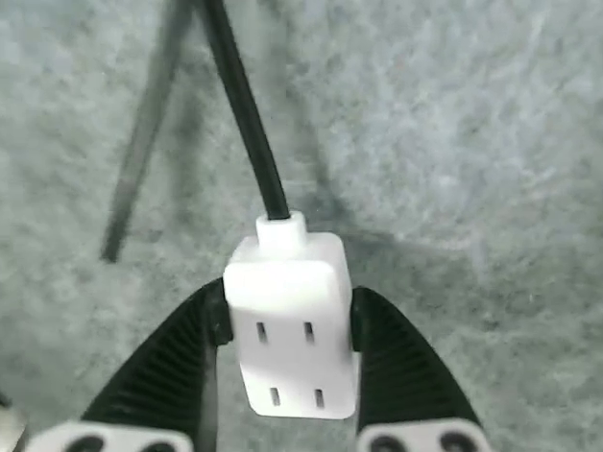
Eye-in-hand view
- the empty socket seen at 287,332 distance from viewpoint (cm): 11
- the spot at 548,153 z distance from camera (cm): 12
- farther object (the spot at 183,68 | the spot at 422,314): spot at 422,314
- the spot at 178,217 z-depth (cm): 14
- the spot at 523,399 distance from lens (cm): 17
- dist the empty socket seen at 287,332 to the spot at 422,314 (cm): 6
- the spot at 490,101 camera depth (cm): 11
